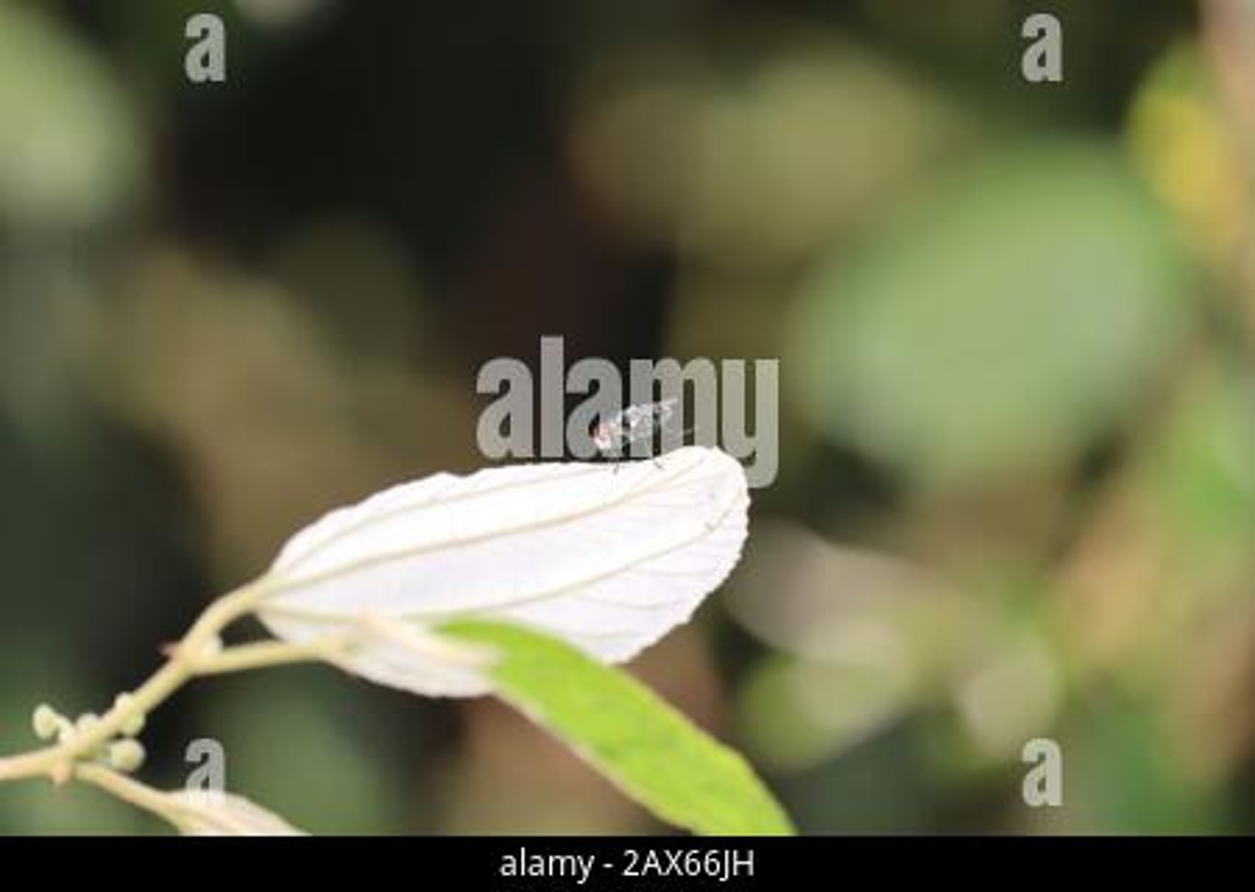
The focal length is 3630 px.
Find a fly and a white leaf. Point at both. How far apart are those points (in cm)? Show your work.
Fly: pixel (631, 425), depth ≈ 32.6 cm
White leaf: pixel (511, 564), depth ≈ 25.8 cm
Offset across the image ≈ 1.3 cm
Depth offset = 32.6 - 25.8 = 6.8 cm
Straight-line distance = √(offset across the image² + depth offset²) = √(1.3² + 6.8²) = 6.9 cm
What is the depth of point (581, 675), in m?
0.240
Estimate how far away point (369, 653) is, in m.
0.247
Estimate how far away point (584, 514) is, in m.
0.262
